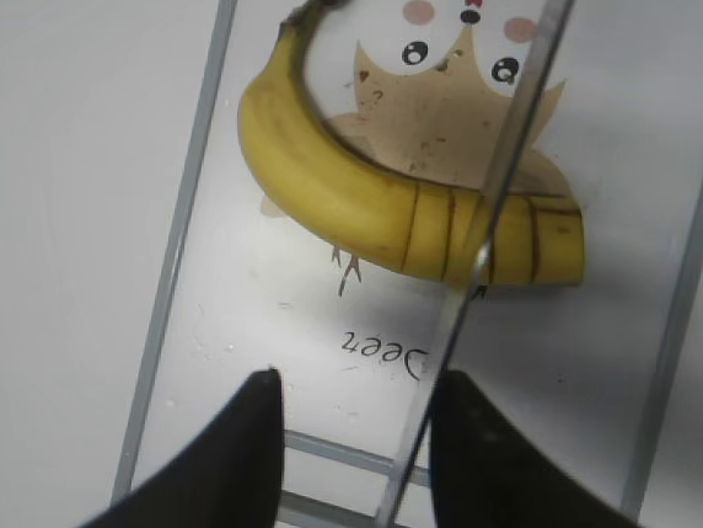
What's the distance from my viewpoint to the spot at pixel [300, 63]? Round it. The depth is 0.25 m.
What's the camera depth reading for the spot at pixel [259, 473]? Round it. About 0.10 m.
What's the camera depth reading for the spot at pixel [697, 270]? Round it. Its depth is about 0.25 m.
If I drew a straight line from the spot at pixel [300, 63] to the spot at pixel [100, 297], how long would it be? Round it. About 0.14 m, straight-line.
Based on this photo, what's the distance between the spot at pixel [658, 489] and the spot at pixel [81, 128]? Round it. Looks like 0.30 m.
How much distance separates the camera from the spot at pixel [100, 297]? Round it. About 0.28 m.
